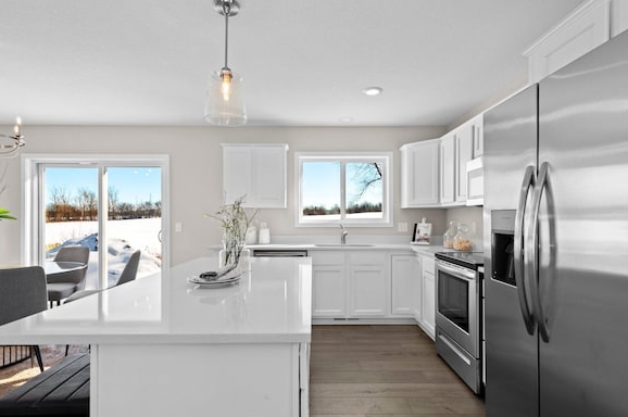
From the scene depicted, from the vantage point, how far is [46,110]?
391 centimetres

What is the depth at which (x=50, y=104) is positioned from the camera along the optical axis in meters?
3.73

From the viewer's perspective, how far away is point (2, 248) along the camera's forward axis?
4.46 metres

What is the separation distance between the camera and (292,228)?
15.2 ft

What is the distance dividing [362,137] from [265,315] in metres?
3.76

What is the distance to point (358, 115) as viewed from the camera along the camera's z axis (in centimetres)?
412

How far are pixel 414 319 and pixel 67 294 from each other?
3588 mm

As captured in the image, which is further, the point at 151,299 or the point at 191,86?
the point at 191,86

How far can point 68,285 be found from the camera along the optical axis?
3512mm

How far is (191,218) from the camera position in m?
4.56

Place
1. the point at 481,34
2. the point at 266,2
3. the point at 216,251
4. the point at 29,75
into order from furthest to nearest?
1. the point at 216,251
2. the point at 29,75
3. the point at 481,34
4. the point at 266,2

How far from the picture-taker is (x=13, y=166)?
4.49 metres

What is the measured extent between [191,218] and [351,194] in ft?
6.83

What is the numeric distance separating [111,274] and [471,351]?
4317mm

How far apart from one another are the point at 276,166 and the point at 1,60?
2568mm

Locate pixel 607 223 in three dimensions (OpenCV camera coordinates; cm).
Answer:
(89, 4, 108)

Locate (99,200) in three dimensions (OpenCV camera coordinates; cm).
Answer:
(-277, -10, 463)

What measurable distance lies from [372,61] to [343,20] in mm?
615

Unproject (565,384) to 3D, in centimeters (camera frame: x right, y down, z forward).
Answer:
(88, 62, 124)

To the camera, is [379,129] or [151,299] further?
[379,129]

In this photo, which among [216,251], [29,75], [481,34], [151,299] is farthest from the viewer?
[216,251]

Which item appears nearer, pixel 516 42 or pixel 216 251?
pixel 516 42

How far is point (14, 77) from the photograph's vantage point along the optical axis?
9.91 ft
